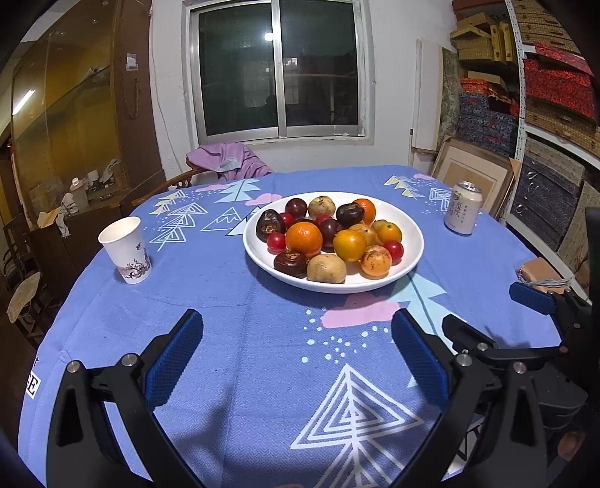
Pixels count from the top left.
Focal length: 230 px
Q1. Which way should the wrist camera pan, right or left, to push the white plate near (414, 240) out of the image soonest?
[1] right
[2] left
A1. 2

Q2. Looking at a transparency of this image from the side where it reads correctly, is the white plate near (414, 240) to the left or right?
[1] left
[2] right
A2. 2

